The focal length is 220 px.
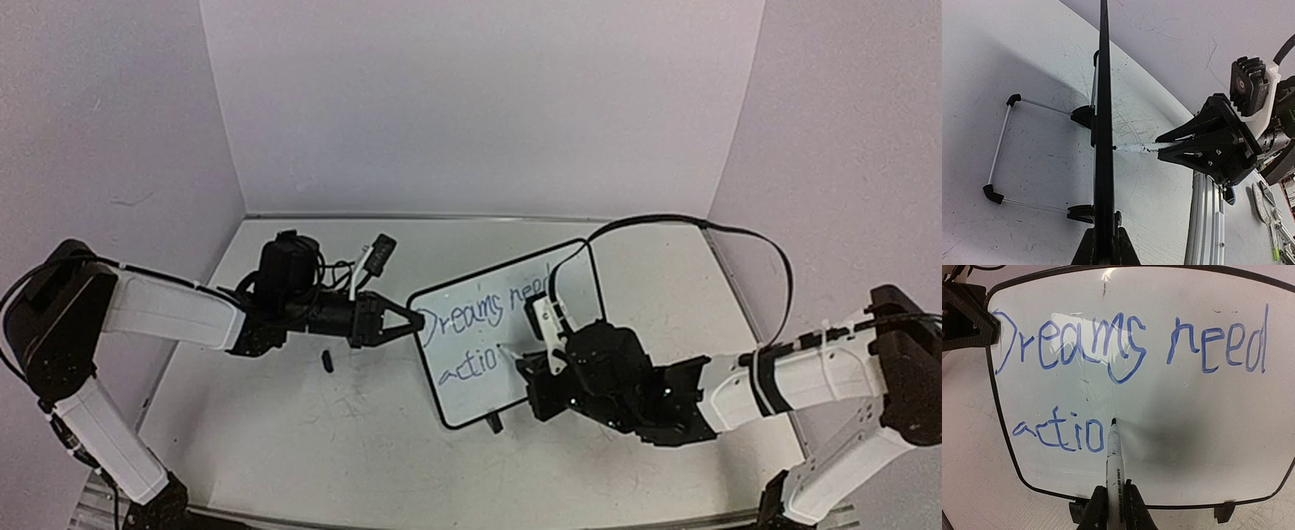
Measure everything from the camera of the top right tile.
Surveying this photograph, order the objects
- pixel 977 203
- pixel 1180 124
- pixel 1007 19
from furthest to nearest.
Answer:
pixel 1180 124 → pixel 1007 19 → pixel 977 203

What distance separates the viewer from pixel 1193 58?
640 mm

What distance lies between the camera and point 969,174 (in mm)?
202

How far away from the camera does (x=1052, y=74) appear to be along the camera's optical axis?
38.6 centimetres

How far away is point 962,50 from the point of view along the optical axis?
0.916 feet

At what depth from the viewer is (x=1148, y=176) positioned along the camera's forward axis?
1.273ft

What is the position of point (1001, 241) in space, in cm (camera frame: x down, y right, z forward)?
(11.4, -11.8, 18.6)

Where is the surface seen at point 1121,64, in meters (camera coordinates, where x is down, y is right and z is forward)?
(-0.186, 0.008, 0.585)

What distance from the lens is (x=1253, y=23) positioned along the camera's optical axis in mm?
523

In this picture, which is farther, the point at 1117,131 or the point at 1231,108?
the point at 1117,131

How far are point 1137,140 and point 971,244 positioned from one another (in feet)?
1.091

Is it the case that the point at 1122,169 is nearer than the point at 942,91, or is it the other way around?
the point at 942,91

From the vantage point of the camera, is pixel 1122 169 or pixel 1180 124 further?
pixel 1180 124

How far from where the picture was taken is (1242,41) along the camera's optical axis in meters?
0.563

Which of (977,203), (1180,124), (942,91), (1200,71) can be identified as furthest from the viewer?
(1200,71)

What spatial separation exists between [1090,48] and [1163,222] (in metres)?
0.440

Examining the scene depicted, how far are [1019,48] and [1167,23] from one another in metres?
0.451

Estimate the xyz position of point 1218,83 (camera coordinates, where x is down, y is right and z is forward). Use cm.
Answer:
(-15.7, 32.6, 65.7)

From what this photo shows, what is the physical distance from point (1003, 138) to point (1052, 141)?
7.2 cm

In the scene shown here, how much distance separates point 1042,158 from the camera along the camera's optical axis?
27.7 cm

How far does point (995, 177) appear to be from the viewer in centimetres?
22.2

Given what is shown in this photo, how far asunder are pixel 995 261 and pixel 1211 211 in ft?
1.367

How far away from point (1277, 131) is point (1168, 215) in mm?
225
